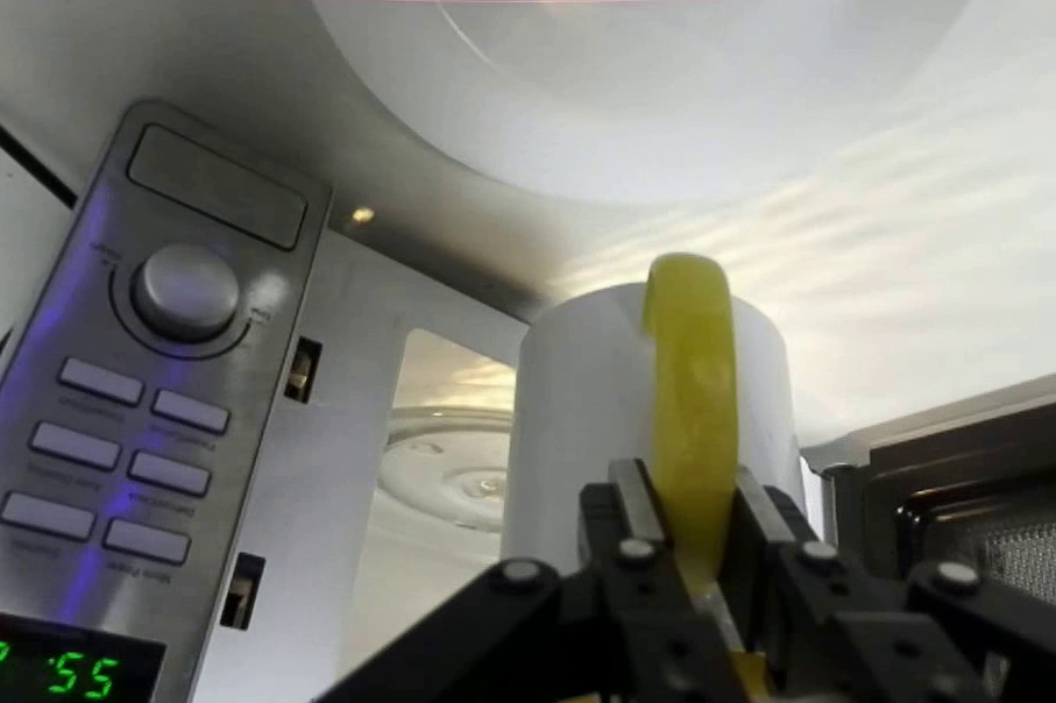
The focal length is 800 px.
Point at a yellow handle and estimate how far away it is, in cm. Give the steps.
Location: (688, 298)
Edges: (685, 254), (699, 594)
Size in pixels = sqrt((699 - 685)^2 + (594 - 254)^2) = 340 px
True size: about 7.4 cm
Distance from the camera = focal length * true size / size in pixels = 800 * 7.4 / 340 = 17.4 cm
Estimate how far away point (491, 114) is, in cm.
28.0
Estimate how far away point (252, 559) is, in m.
0.283
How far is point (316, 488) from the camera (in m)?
0.305
